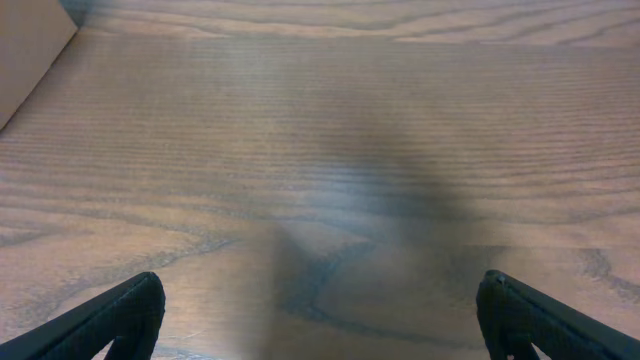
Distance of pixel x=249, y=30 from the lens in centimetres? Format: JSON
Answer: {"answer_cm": 28.3}
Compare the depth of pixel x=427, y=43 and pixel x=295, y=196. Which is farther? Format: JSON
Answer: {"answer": "pixel x=427, y=43"}
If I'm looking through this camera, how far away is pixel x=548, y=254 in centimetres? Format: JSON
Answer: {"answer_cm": 18.9}
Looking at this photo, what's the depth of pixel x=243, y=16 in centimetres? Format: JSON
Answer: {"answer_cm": 29.2}
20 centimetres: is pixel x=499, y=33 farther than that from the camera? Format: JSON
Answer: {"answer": true}
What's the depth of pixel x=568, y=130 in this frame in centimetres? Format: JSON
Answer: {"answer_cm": 23.3}
